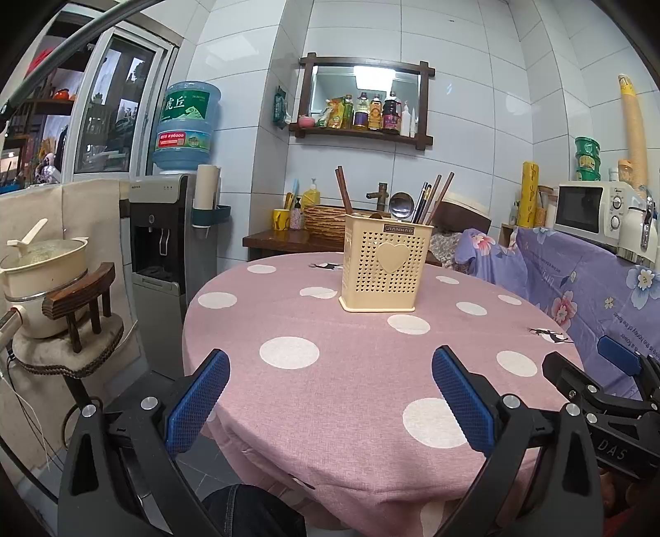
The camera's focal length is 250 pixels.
Now find how far pixel (354, 339) is from the utensil holder at (385, 267). Measure in centimeters. Answer: Estimated: 13.1 centimetres.
In terms of depth, which comes first from the camera: pixel (337, 69) or pixel (359, 264)? Answer: That's pixel (359, 264).
Would you say pixel (350, 87) sits under 76 centimetres away from the camera? (Y/N) Answer: N
